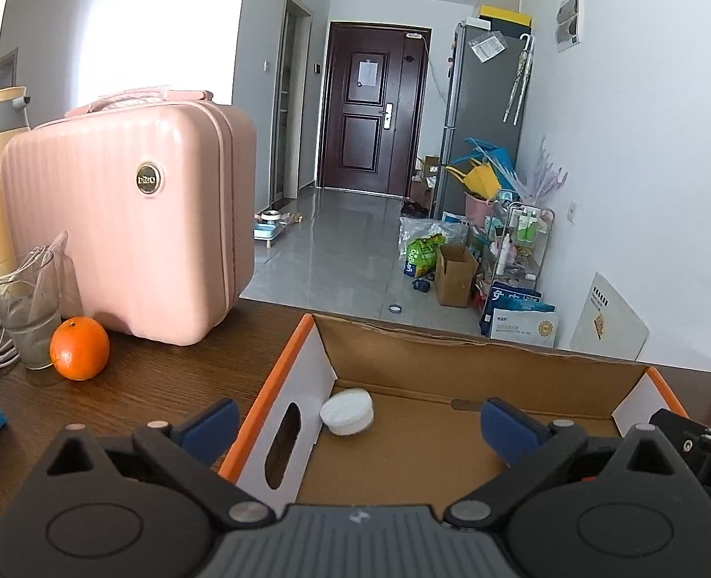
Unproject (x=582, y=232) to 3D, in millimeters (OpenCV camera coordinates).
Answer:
(957, -250, 1394)

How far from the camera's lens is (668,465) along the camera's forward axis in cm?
5.9

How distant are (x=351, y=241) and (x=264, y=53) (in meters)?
1.715

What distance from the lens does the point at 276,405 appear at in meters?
0.226

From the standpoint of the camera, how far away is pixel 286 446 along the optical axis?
0.786 ft

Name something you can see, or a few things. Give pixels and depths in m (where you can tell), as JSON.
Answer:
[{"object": "pink suitcase", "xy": [124, 213], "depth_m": 0.288}, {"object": "glass", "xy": [26, 314]}, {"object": "white round jar", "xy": [346, 412], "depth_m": 0.278}]

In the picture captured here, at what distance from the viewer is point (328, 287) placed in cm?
226.2

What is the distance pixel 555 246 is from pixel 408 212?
2200mm

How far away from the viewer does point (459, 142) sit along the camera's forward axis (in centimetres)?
255.4

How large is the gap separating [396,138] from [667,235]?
12.679ft

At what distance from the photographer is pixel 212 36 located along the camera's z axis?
205.3 centimetres

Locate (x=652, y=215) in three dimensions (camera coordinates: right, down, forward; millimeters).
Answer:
(905, -238, 886)

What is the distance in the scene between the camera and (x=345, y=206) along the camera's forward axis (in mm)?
3916

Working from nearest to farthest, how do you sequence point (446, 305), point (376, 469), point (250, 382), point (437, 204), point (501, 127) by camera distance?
point (376, 469), point (250, 382), point (446, 305), point (501, 127), point (437, 204)

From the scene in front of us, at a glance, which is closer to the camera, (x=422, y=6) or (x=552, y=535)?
(x=552, y=535)

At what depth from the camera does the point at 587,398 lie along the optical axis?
304 millimetres

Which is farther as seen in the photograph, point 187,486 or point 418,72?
point 418,72

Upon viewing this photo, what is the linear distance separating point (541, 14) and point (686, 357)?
2479 millimetres
